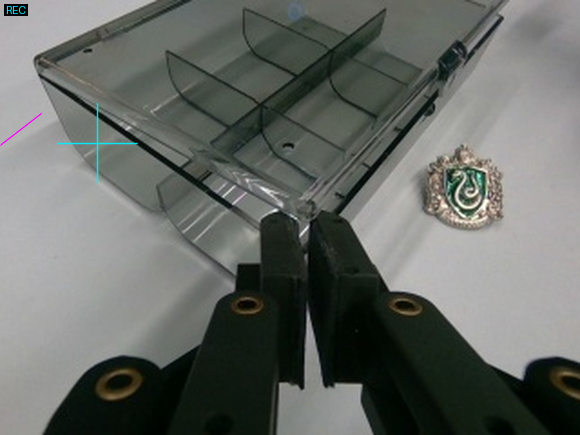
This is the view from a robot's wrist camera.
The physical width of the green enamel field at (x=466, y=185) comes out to 0.7 inches.
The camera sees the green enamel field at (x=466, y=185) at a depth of 7.0 inches.
